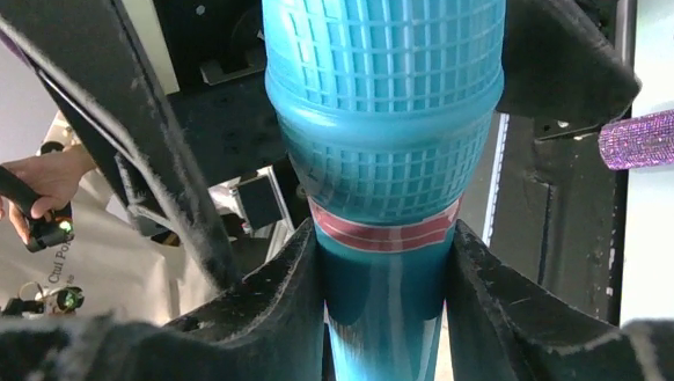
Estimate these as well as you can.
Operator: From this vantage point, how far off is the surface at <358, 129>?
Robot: Somewhere near 8.2 centimeters.
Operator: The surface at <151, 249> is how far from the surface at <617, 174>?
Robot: They're about 99.2 centimeters apart.
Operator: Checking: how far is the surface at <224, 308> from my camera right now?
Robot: 8.2 centimeters, roughly.
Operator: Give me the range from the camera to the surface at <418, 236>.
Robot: I'd say 10.3 centimeters.
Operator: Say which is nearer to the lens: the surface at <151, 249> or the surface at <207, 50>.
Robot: The closer one is the surface at <207, 50>.
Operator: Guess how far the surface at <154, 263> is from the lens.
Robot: 113.0 centimeters, roughly.
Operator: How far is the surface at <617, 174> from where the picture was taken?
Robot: It's roughly 36.9 centimeters from the lens.
